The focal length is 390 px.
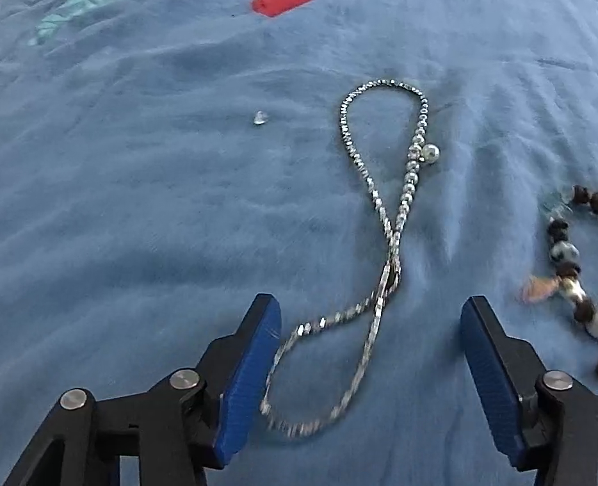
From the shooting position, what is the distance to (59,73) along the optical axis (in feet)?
0.663

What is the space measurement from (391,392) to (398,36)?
201mm

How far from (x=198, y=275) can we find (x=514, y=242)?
0.123 m

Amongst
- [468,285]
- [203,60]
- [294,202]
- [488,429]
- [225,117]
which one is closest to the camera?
[488,429]

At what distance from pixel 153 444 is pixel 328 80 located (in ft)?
0.591

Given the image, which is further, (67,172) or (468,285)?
(67,172)

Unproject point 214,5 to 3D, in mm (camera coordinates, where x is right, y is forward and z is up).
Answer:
(-65, 232, 159)

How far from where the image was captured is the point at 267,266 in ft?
0.466

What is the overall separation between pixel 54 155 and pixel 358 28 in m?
0.190

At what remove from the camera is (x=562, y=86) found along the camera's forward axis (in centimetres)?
19.4

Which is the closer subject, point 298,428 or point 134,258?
point 298,428

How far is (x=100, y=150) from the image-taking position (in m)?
0.169

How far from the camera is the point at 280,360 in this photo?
12.5cm

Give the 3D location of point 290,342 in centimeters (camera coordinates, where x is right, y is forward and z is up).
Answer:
(-0.3, 12.8, -3.3)

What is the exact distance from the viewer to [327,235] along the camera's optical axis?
0.484 feet

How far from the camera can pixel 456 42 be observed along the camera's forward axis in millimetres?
212

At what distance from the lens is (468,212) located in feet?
0.491

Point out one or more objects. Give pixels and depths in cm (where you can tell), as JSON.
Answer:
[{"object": "blue bedspread", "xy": [170, 182], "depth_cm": 16.0}, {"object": "tiny clear bead", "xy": [260, 118]}, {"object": "beaded bracelet", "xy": [596, 271]}, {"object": "silver chain necklace", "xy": [388, 226]}]
